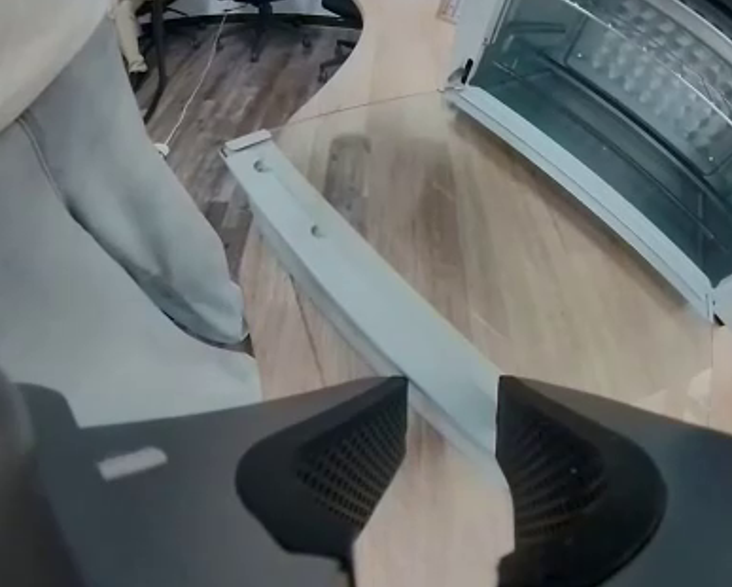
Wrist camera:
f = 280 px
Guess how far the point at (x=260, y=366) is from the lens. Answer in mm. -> I'd say 159 millimeters.
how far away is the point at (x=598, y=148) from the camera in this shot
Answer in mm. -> That's 204 millimeters.
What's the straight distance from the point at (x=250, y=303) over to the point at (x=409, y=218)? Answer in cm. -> Estimated: 11.5 centimeters.
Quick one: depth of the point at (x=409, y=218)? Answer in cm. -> That's 19.4 centimeters.
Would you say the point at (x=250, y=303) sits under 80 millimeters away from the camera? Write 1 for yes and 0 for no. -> 0
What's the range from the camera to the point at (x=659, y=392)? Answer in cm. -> The camera is 14.3 centimeters from the point at (x=659, y=392).
